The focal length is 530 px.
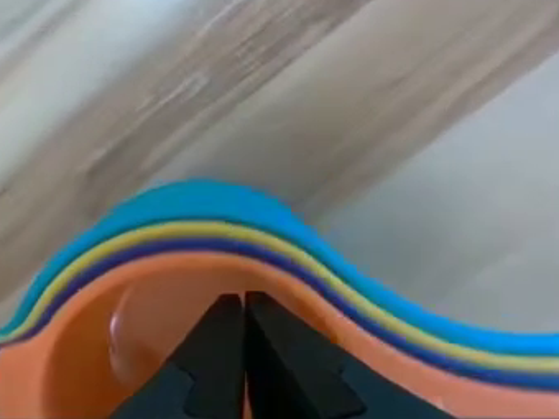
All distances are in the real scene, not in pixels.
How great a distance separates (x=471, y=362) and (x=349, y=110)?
8.0 cm

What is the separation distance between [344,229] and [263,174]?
0.101 feet

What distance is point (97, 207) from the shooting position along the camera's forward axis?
0.159m

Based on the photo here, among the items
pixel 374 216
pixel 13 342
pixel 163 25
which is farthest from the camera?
pixel 374 216

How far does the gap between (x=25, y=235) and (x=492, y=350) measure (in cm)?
13.1

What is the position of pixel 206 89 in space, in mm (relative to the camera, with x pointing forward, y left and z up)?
(154, 22, 35)

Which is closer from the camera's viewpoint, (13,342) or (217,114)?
(13,342)

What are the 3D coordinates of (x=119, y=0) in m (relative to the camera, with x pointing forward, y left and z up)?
(0.144, 0.045, 0.058)

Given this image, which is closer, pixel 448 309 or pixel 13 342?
pixel 13 342

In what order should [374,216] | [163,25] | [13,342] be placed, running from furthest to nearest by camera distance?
[374,216] > [163,25] > [13,342]

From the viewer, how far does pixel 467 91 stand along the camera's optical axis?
0.537 ft

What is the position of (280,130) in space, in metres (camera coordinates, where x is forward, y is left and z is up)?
(0.160, 0.000, 0.023)

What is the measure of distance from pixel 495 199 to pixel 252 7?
9.3 cm

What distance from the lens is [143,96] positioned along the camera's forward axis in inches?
5.98

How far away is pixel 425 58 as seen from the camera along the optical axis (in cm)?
16.0

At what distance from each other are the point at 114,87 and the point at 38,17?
2.9cm

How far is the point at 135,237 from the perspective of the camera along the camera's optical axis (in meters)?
0.107

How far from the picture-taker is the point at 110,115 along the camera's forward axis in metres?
0.152

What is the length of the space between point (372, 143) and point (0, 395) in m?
0.121

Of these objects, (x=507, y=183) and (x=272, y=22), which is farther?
(x=507, y=183)

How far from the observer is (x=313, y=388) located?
67 mm

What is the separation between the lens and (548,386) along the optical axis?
0.109 m

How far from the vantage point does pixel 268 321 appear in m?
0.090
